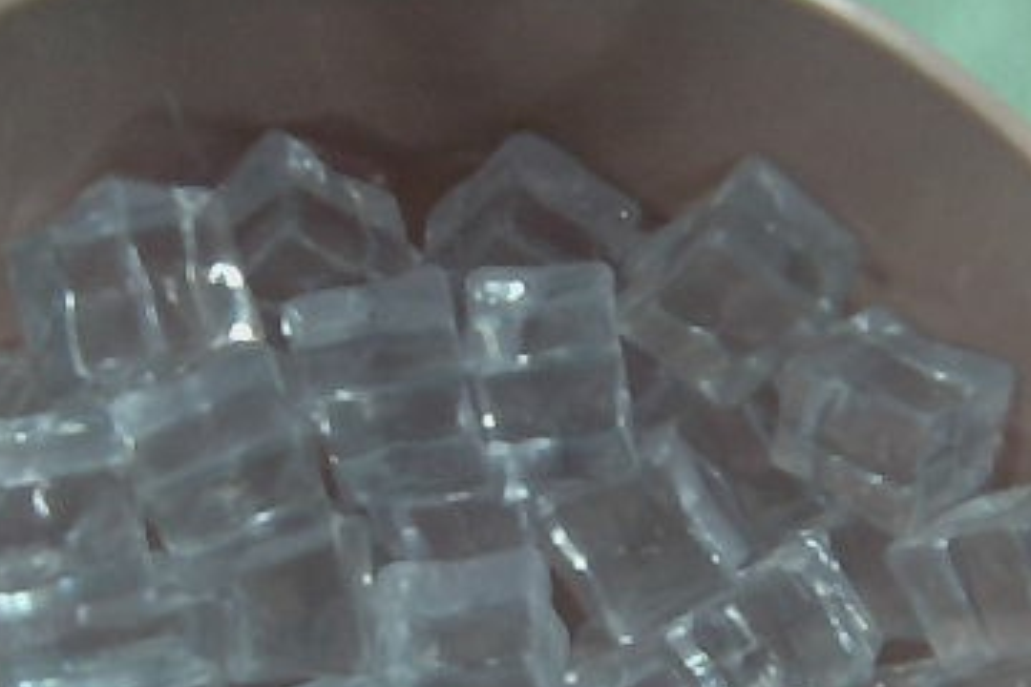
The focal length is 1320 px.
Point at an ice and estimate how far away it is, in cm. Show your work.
Location: (889, 410)
Edges: (780, 373), (992, 466)
Size in pixels = √((992 − 780)² + (466 − 373)²) = 232 px
True size ≈ 3.2 cm
Depth = focal length × true size / size in pixels = 1320 × 3.2 / 232 = 18.2 cm
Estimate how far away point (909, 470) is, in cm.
18.0
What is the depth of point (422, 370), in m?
0.174
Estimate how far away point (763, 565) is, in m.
0.189
